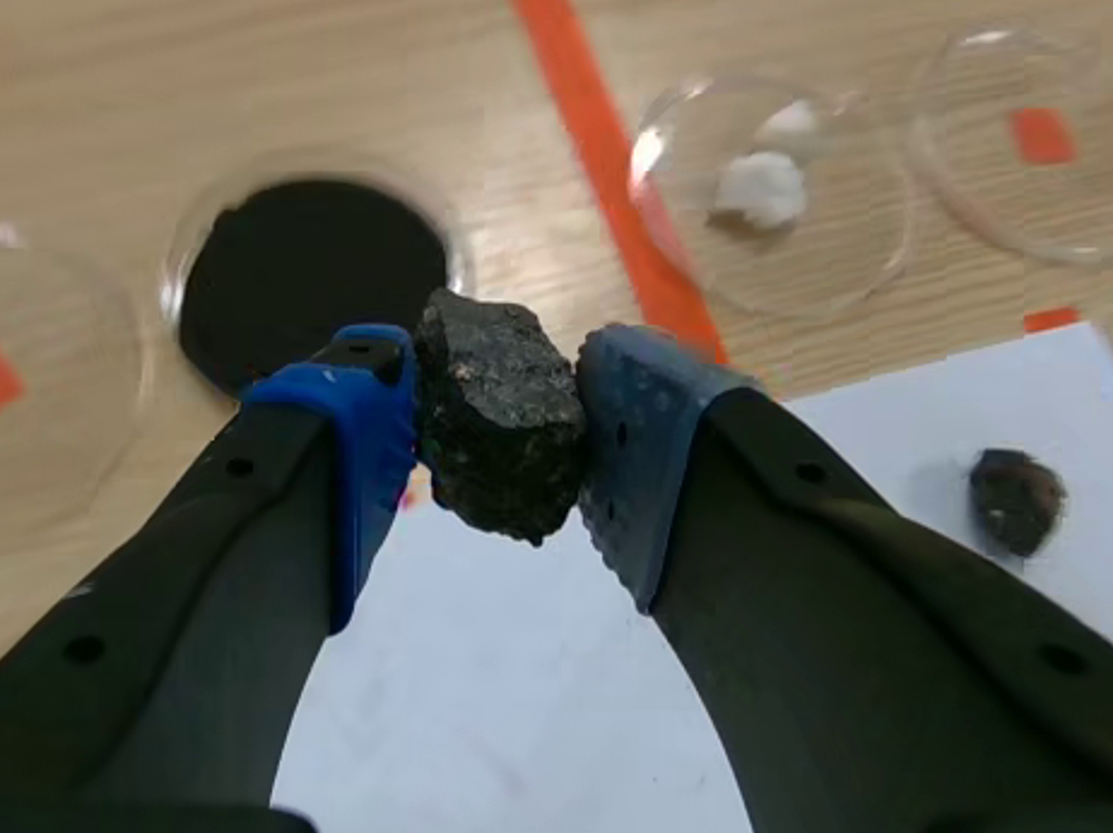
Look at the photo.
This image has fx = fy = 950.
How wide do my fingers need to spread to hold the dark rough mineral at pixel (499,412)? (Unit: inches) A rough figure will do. 1 inch.
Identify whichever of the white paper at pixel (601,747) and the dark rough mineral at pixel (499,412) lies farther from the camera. The white paper.
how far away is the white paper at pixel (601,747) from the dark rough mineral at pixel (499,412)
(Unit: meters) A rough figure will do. 0.13 meters.
